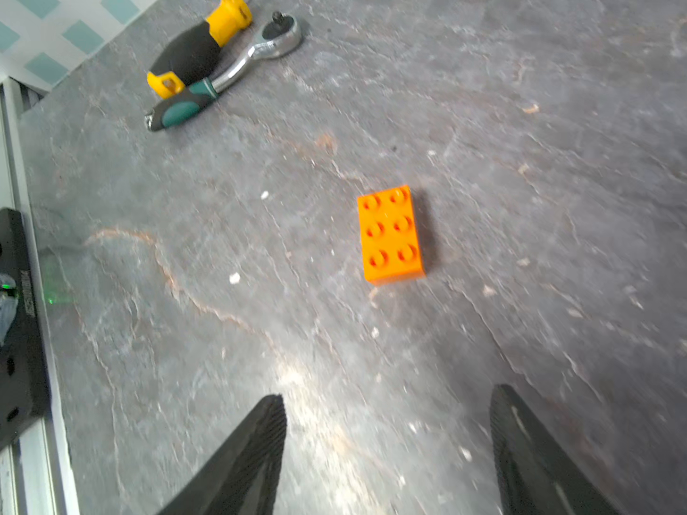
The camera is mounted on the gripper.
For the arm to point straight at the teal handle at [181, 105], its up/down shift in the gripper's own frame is 6.3 centimetres up.
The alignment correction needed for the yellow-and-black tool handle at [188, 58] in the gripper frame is 16.5 centimetres to the left and 9.6 centimetres up.
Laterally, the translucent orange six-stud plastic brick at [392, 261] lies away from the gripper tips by 0.5 centimetres to the right.
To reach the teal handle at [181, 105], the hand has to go left.
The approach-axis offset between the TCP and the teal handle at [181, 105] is 22.0 centimetres.
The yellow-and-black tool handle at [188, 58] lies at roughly 26.8 centimetres from the camera.
